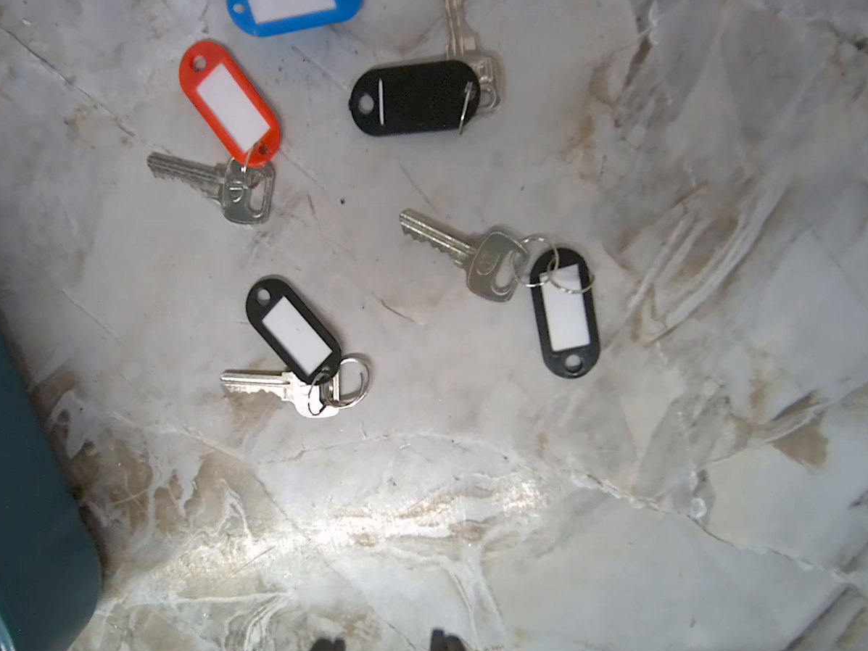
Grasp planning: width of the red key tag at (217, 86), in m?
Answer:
0.022
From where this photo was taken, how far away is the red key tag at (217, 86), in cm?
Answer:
19.0
